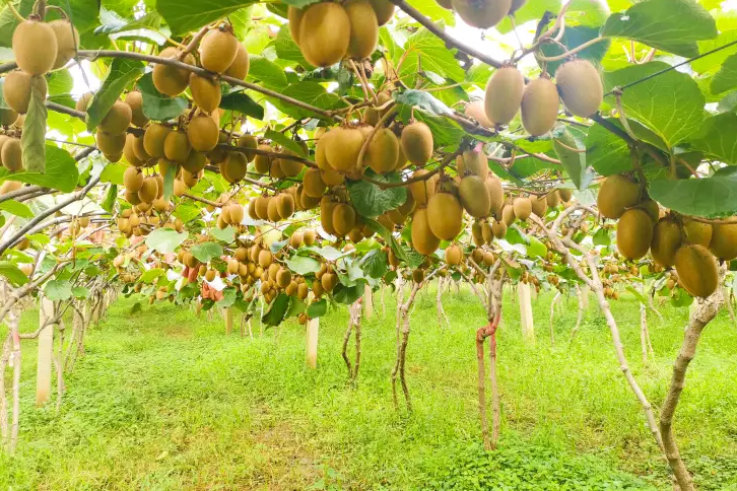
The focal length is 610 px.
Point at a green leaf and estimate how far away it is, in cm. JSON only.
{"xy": [664, 24], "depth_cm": 60.4}
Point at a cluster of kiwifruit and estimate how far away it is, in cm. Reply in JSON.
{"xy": [539, 96], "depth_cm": 59.9}
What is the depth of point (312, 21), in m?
0.513
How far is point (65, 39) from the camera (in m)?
0.612
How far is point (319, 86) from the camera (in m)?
0.902
